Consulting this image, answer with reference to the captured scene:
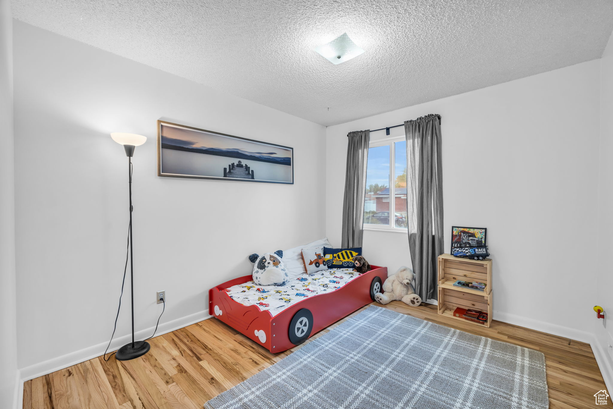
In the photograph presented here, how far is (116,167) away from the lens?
7.23 ft

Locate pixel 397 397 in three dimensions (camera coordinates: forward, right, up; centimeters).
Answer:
(170, 58, -123)

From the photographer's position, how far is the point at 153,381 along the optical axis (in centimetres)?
183

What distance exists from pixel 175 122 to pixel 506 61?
3.05m

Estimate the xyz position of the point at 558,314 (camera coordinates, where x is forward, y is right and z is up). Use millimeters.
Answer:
(2463, 2328, -1018)

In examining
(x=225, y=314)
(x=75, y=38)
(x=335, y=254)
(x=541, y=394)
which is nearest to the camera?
(x=541, y=394)

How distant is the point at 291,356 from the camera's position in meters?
2.14

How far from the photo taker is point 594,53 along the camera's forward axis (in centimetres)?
218

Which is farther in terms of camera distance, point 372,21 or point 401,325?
point 401,325

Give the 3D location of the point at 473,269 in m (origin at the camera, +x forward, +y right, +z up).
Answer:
(2.86, 1.79, -0.70)

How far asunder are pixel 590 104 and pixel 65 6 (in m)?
4.02

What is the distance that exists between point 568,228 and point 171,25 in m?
3.65

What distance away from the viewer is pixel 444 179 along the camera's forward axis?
123 inches

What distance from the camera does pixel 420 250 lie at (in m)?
3.24

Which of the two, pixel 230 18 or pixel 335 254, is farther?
pixel 335 254

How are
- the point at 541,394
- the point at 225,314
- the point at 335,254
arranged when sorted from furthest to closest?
the point at 335,254
the point at 225,314
the point at 541,394

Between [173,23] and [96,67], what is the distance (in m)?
0.84

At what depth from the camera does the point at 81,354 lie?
204 cm

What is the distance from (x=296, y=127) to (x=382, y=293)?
2.54 meters

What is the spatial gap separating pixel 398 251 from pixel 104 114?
11.3 ft

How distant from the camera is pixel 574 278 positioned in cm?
238

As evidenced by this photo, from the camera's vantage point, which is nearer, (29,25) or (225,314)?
(29,25)

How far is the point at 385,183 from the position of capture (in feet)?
12.1
